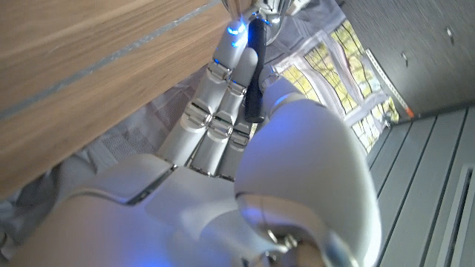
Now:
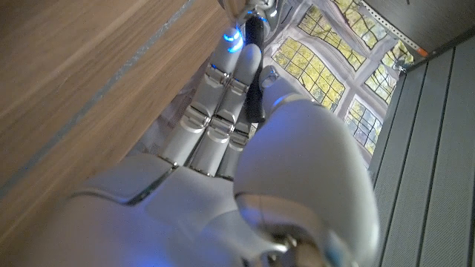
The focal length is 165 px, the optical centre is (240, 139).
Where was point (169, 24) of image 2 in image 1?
[179, 22]
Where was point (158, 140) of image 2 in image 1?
[142, 126]
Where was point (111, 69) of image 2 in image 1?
[108, 49]
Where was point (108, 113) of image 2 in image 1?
[95, 88]
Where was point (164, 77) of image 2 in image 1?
[163, 68]
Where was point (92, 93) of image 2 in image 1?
[82, 66]
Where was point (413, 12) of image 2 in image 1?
[408, 74]
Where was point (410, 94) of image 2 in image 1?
[391, 146]
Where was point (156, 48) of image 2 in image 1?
[161, 40]
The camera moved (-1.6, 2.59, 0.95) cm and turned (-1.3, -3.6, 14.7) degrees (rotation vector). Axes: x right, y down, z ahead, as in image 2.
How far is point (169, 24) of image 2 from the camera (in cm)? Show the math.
In image 1: (179, 22)
Lens distortion: small, but non-square pixels can throw off triangulation
Estimated depth ≈ 39.8 cm
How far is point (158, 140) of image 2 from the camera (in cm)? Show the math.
In image 1: (142, 126)
Lens distortion: small
Corrected for the turn = (142, 126) rotated by (1.3, 3.6, -14.7) degrees = (155, 146)
Disparity in y = 146 - 140 = 6 px, too small to triangulate
Estimated depth ≈ 59.4 cm
